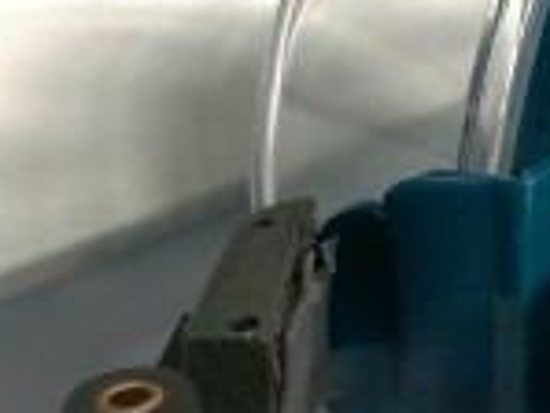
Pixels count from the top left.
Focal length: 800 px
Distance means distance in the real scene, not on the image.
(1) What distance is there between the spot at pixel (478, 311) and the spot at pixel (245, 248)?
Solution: 0.028 m
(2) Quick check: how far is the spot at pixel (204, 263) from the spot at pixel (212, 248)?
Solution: 0.005 m
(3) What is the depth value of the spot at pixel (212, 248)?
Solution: 0.209 m
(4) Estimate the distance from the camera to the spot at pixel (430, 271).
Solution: 0.095 m
